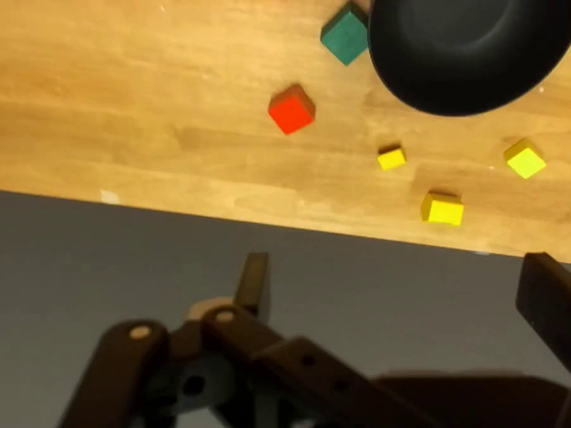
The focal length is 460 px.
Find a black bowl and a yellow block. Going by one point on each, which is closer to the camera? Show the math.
Black bowl: pixel (465, 70), depth ≈ 45.6 cm
Yellow block: pixel (442, 211), depth ≈ 58.1 cm
Depths: 45.6 < 58.1
Closer to the camera: black bowl
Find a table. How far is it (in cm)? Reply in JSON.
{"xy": [130, 140], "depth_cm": 56.6}
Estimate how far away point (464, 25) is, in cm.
44.0
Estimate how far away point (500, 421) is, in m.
0.084
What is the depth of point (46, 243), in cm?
71.2
